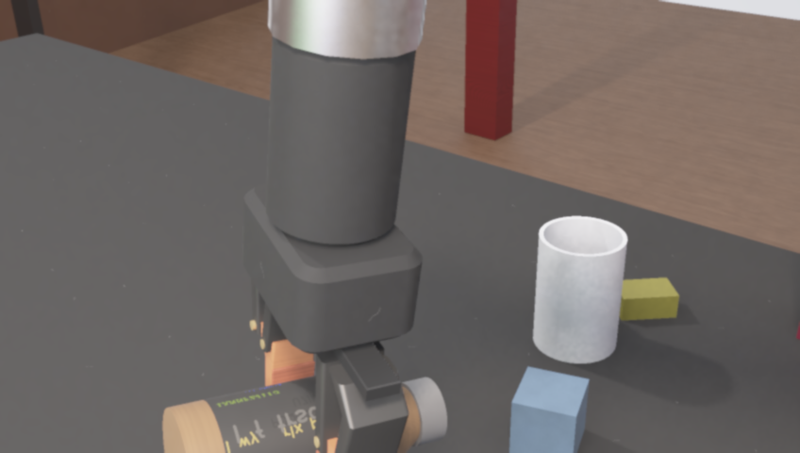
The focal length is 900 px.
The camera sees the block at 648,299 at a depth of 73.4 cm.
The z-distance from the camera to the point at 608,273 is 65.7 cm.
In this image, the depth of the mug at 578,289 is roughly 66.0 cm.
